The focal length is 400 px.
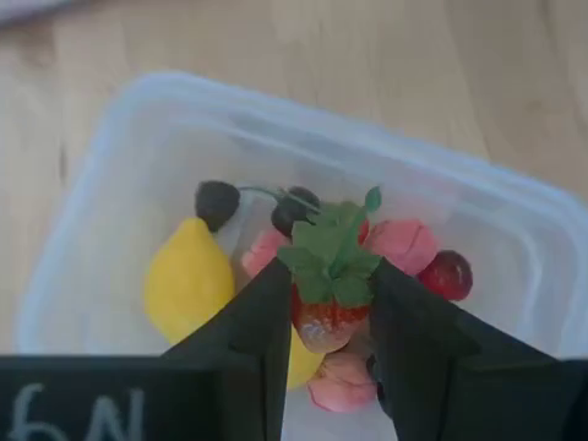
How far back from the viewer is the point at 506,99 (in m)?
0.20

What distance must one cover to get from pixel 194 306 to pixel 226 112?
10.9 centimetres

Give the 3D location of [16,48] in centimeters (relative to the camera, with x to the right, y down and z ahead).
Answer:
(-17.9, -11.1, 24.9)

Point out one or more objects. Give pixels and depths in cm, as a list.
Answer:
- yellow lemon (190, 281): 18.1 cm
- green leaves (330, 250): 10.0 cm
- small red strawberry (330, 311): 10.3 cm

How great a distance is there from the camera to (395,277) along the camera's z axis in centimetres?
9.1

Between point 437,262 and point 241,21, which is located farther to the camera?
point 241,21

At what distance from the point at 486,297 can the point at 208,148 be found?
0.16 m

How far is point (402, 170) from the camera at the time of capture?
0.20 m

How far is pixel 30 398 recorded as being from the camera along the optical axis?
0.115ft

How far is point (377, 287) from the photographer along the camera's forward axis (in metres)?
0.09

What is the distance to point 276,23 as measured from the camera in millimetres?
226

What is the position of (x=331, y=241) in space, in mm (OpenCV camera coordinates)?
(9, 5, 100)

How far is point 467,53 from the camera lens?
0.21m

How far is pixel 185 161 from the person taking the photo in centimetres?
22.2

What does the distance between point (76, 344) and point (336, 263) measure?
7.30 inches

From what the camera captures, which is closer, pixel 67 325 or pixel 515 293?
pixel 515 293

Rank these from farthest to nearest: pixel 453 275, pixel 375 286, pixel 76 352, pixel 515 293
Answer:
pixel 76 352
pixel 515 293
pixel 453 275
pixel 375 286

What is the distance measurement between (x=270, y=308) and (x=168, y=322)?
0.12 meters
